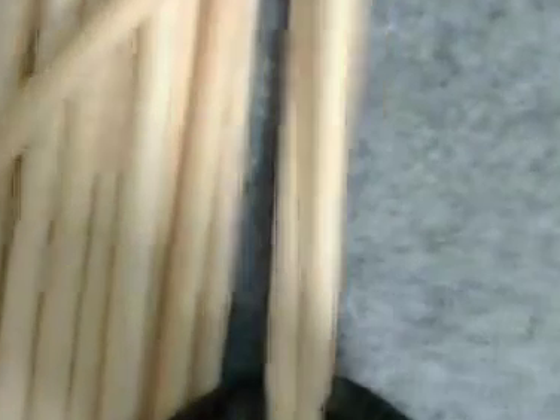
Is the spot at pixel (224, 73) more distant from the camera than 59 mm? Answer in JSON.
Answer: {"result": true}
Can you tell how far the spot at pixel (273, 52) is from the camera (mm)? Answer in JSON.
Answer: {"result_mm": 114}
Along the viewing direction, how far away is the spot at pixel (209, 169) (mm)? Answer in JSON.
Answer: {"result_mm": 111}
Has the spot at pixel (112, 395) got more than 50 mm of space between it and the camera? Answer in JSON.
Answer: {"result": true}
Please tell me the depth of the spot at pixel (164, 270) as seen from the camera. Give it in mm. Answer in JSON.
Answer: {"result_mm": 112}
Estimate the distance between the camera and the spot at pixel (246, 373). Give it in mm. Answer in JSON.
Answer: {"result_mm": 114}
